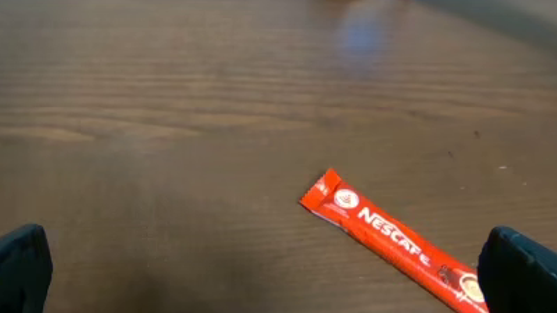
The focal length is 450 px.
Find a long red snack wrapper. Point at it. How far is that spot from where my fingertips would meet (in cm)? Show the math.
Where the fingertips would meet: at (257, 251), depth ~ 9.5 cm
Long red snack wrapper: at (334, 202), depth ~ 28.1 cm
Forward = object depth - fingertip depth = 28.1 - 9.5 = 18.6 cm
Right of the fingertips ~ 4.6 cm
Down from the fingertips ~ 3.5 cm
Straight-line distance = sqrt(forward**2 + right**2 + down**2) = sqrt(18.6**2 + 4.6**2 + 3.5**2) = 19.5 cm
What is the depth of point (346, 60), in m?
0.416
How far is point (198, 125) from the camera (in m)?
0.332
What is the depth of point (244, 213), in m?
0.279
